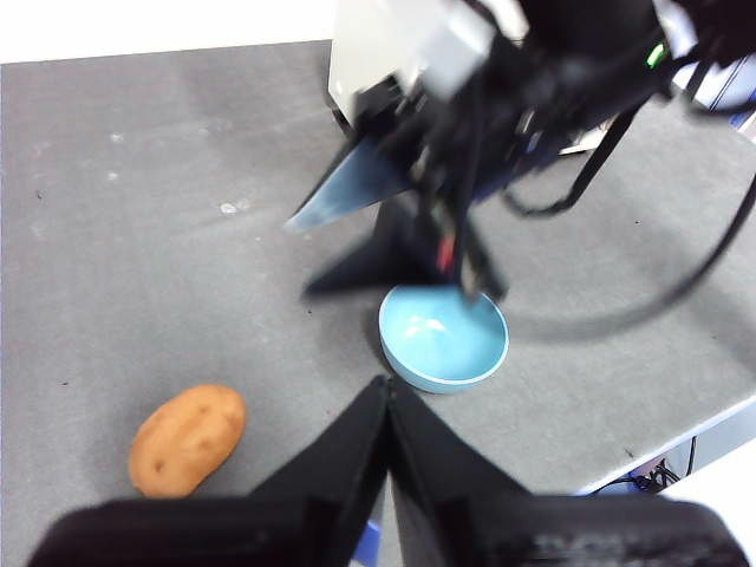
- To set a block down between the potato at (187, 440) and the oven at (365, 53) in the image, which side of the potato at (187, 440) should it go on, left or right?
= right
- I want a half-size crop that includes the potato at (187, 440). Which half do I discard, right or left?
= right
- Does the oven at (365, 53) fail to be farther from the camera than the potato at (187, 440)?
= no
